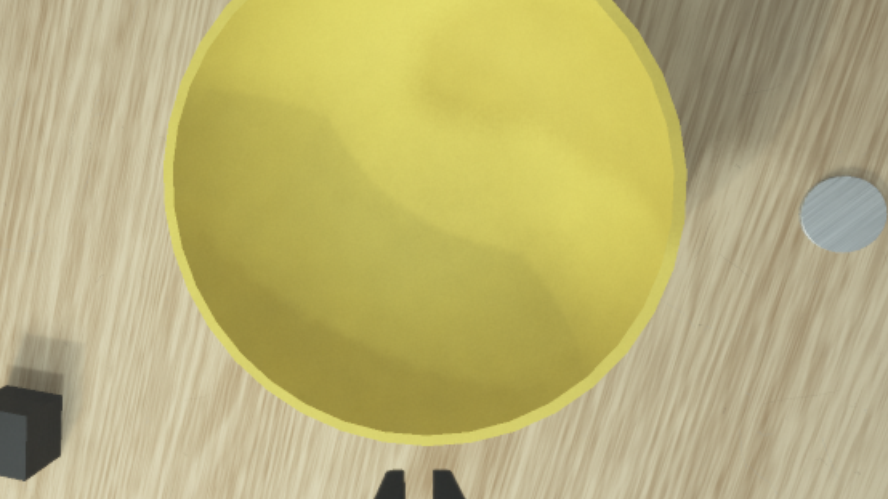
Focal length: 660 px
Is it a move to the right to line the TCP up with the block at pixel <13, 432>? Answer yes or no.
no
lateral offset of the bowl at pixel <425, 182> from the gripper fingers? Reply in plain English.
Probably 0.5 centimeters right.
Are my fingertips within 18 centimeters of the spot at <739, 398>? Answer yes or no.
yes
To aim at the spot at <858, 71>, where should the TCP go, across and up or down? Reply in plain English.
I'd say 12.8 centimeters right and 3.5 centimeters up.
